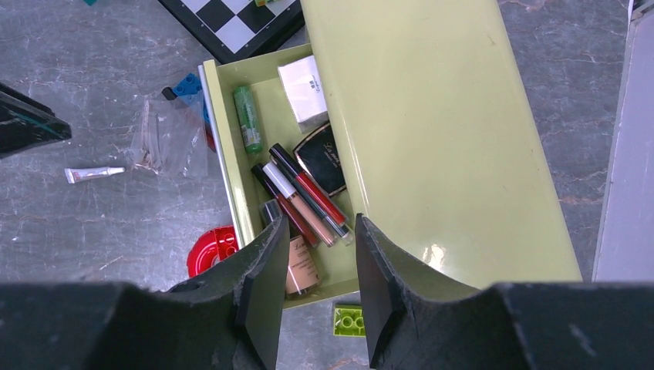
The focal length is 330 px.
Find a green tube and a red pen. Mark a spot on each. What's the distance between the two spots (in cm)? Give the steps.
Green tube: at (244, 100), depth ≈ 34.3 cm
Red pen: at (280, 154), depth ≈ 32.8 cm
Gap in the image plane ≈ 7.0 cm
Depth gap = 34.3 - 32.8 = 1.5 cm
Straight-line distance = √(gap in the image plane² + depth gap²) = √(7.0² + 1.5²) = 7.2 cm
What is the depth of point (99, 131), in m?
0.424
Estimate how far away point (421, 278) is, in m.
0.079
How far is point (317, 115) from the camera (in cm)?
31.1
